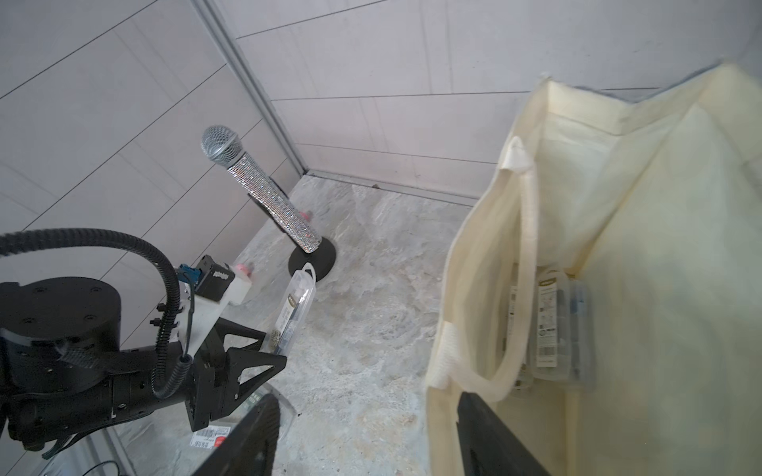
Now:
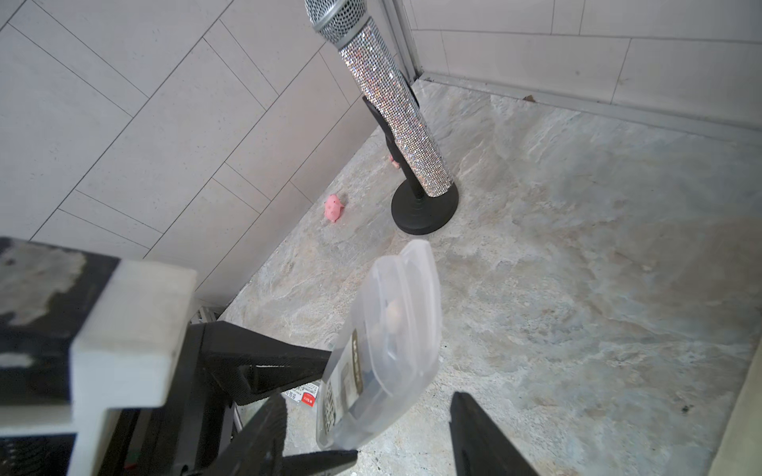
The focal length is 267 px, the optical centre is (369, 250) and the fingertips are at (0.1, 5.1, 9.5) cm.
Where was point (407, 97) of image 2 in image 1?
[277, 192]
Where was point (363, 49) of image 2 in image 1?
[242, 168]
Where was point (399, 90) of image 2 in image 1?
[269, 189]
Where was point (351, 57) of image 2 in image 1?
[235, 173]
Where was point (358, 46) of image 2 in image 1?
[239, 167]
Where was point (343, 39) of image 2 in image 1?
[228, 164]
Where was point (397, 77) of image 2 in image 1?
[267, 182]
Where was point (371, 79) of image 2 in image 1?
[250, 184]
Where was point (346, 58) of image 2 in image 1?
[232, 173]
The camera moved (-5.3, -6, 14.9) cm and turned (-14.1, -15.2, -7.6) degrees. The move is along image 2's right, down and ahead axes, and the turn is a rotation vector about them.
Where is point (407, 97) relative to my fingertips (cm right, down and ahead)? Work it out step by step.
In image 1: (277, 192)
Lens distortion: small
Corrected for the turn = (277, 192) rotated by (14.1, 15.2, 7.6) degrees = (360, 115)
Disparity in x = 360 - 407 = -47 px
Pixels from centre = 360 - 369 = -9 px
Depth = (focal length * move right - pixels from centre * move ahead) / disparity = (267 * (-5.3) - (-9) * 14.9) / (-47) = (-1415.1 - (-134.1)) / (-47) = -1281 / (-47) = 27.3 cm
Right of the camera: about 3.9 cm
Down from the camera: about -14.6 cm
Offset = (right, down, depth) - fingertips = (3.9, -14.6, 27.3) - (0.1, 5.1, 9.5) = (3.8, -19.7, 17.8) cm
Between the fingers? no
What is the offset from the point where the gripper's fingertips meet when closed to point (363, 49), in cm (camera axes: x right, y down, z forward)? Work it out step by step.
In image 1: (242, 168)
Lens distortion: small, but non-square pixels can throw off triangulation
Depth by eye: about 23.7 cm
Right of the camera: about -0.5 cm
Down from the camera: about -16.7 cm
Offset = (right, down, depth) - fingertips = (-0.5, -16.7, 23.7) - (0.1, 5.1, 9.5) = (-0.6, -21.8, 14.2) cm
Between the fingers? no
